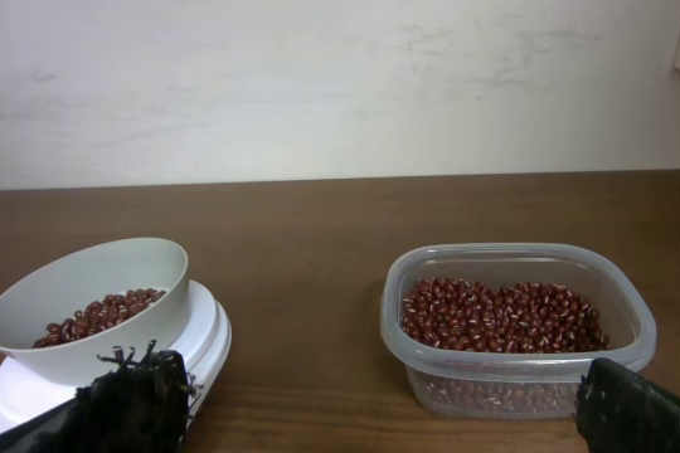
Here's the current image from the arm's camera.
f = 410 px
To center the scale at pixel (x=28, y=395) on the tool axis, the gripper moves 23.1 cm left and 13.5 cm down.
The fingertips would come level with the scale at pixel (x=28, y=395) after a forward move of 11.7 cm.
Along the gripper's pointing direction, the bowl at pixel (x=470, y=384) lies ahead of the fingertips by 10.5 cm.
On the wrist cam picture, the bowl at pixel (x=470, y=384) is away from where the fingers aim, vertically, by 11.0 cm down.
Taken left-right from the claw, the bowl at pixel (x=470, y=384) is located 4.6 cm right.
